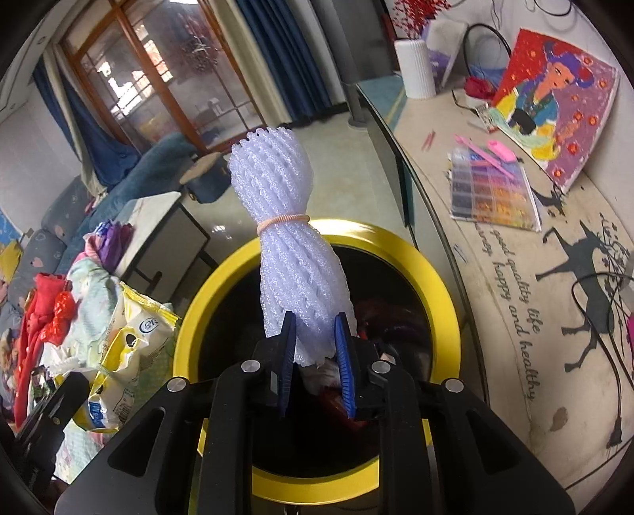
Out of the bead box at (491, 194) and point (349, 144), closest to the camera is the bead box at (491, 194).
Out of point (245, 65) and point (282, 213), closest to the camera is point (282, 213).
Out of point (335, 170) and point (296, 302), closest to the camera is point (296, 302).
